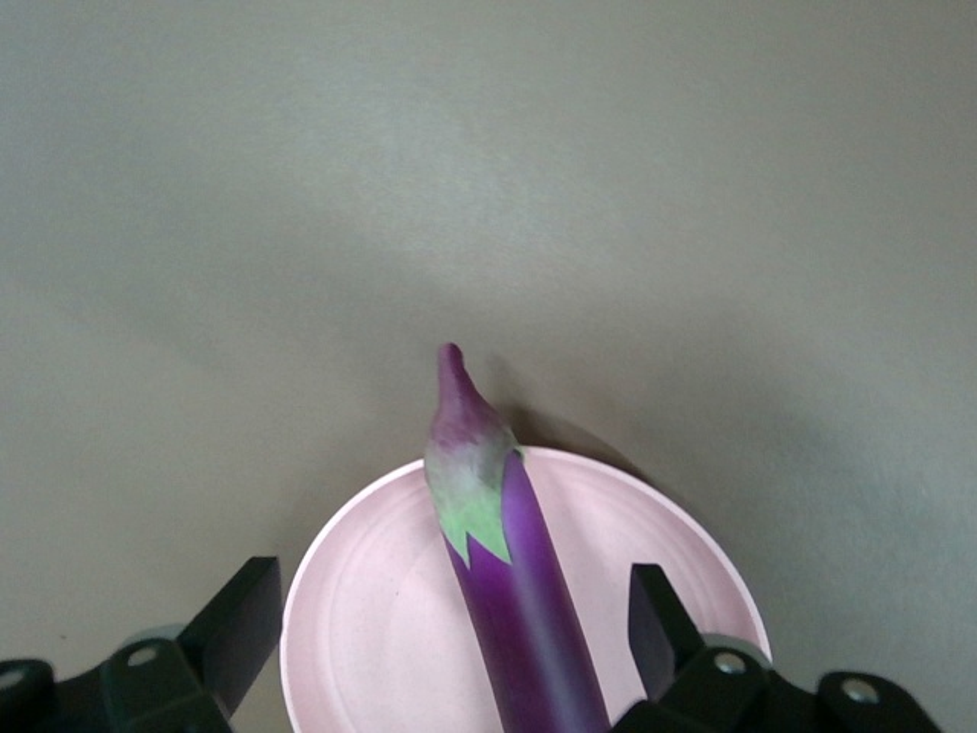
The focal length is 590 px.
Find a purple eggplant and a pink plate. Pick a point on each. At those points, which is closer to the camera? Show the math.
Purple eggplant: pixel (493, 527), depth ≈ 18.9 cm
Pink plate: pixel (382, 655), depth ≈ 26.6 cm
Compare the depths: 18.9 < 26.6
Answer: purple eggplant
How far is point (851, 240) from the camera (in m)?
0.223
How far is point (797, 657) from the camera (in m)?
0.247
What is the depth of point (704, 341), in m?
0.236
